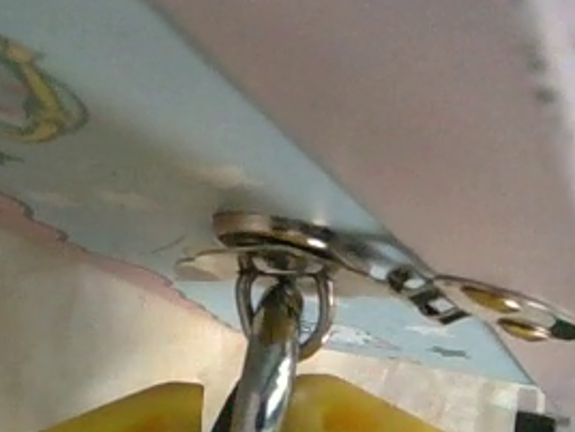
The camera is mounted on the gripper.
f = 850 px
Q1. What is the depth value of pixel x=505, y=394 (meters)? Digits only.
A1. 0.428

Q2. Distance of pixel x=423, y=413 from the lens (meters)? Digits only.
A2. 0.295

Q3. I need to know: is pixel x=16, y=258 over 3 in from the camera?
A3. yes

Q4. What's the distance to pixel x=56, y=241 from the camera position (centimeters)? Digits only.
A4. 11.2

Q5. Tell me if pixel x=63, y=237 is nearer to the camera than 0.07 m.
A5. no

